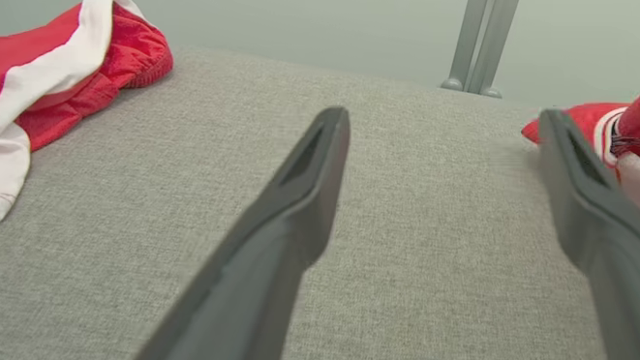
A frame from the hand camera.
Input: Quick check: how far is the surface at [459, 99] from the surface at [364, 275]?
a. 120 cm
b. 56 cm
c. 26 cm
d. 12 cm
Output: c. 26 cm
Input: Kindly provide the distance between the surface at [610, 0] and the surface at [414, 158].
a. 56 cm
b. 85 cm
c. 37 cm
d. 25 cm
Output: a. 56 cm
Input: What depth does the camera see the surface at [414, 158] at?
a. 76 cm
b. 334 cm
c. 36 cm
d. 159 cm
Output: c. 36 cm
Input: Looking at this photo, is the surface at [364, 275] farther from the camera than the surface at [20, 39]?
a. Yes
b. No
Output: b. No
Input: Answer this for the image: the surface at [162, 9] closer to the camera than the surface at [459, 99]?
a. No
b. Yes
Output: a. No
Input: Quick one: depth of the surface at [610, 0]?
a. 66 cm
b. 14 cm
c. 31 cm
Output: a. 66 cm
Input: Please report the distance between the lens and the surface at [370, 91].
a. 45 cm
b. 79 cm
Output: a. 45 cm
